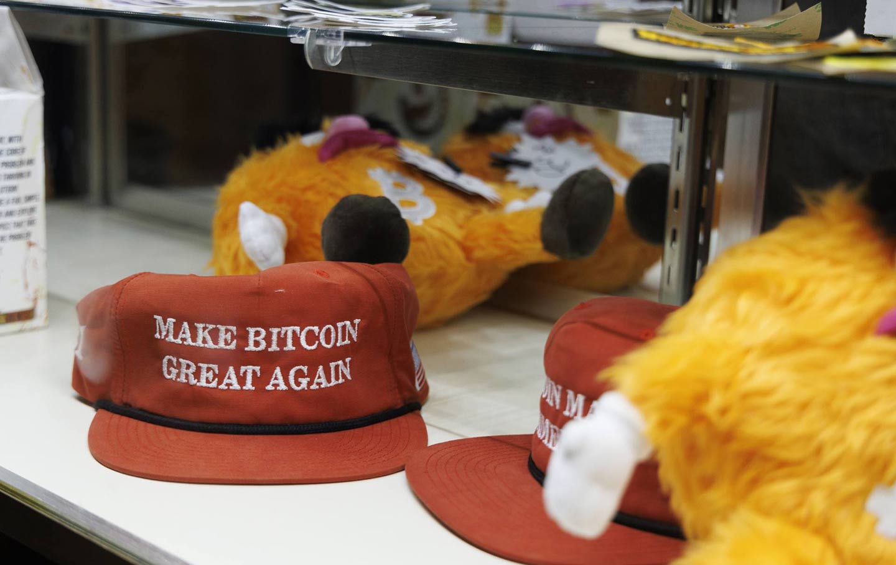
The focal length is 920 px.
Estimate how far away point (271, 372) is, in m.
0.701
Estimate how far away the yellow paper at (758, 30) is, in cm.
67.3
